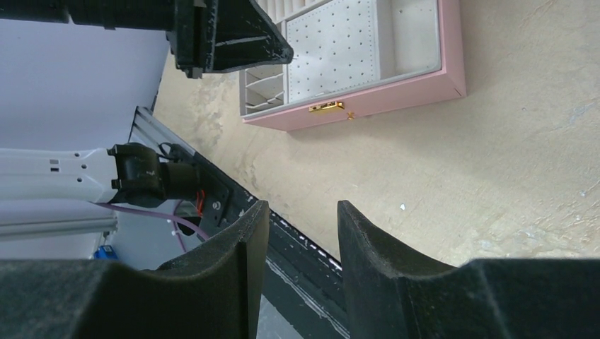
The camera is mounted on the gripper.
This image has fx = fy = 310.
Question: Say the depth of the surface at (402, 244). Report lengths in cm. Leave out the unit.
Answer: 9.2

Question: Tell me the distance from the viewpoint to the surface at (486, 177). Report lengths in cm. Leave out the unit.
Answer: 27.6

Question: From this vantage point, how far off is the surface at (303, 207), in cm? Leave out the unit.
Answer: 40.4

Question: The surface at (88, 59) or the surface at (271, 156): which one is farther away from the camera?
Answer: surface at (88, 59)

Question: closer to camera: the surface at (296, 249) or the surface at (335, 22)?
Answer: surface at (335, 22)

